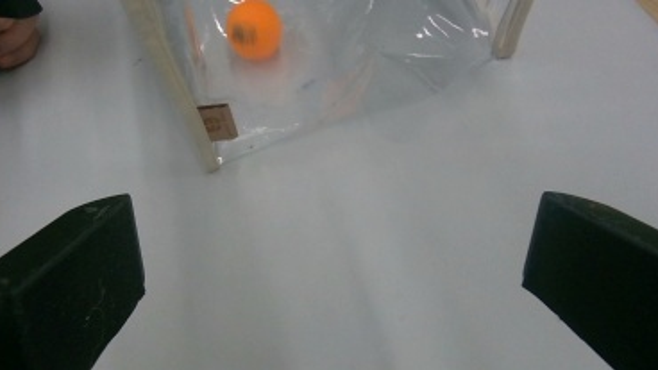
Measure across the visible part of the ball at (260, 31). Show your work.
Real size ~ 4.1 cm
Edge pixels: (226, 31), (281, 31)
Apparent size = 281 - 226 = 55 px
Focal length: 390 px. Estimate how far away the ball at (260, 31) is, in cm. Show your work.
Distance from the camera = focal length * real size / apparent size = 390 * 4.1 / 55 = 29.1 cm
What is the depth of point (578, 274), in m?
0.08
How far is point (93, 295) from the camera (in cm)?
7.1
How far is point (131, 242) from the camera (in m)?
0.08
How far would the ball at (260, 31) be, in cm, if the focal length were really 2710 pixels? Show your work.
Distance from the camera = focal length * real size / apparent size = 2710 * 4.1 / 55 = 202.0 cm
